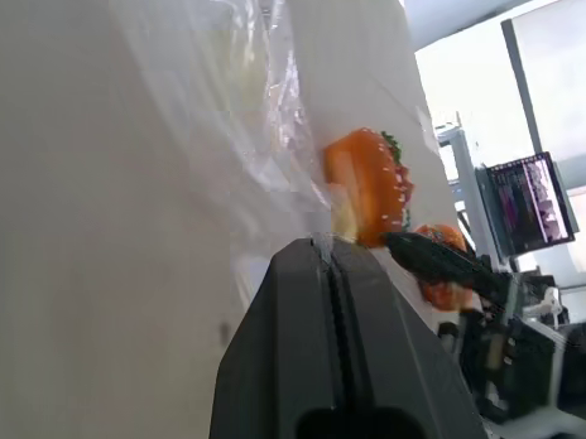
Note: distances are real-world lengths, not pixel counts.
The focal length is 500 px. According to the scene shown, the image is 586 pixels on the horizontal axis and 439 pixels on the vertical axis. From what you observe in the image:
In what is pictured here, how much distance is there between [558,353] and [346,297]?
22.5 cm

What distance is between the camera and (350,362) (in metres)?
0.064

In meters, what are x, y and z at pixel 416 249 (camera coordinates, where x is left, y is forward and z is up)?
(-0.072, 0.296, -0.017)

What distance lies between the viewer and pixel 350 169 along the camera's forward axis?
312mm

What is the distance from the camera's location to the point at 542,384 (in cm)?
25.1

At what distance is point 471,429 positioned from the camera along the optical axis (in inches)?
2.31

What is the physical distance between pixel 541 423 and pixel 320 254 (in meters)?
0.224

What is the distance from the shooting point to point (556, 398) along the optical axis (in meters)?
0.246

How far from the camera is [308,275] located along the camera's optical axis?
3.06 inches

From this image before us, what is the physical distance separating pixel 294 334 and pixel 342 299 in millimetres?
11

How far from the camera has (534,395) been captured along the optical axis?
0.251 metres

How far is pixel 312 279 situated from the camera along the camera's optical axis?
3.03 inches

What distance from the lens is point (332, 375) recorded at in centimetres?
6.2

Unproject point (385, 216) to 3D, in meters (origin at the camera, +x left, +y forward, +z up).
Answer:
(-0.055, 0.301, 0.002)

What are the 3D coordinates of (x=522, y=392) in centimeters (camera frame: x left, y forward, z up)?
(-11.5, 25.5, -8.7)
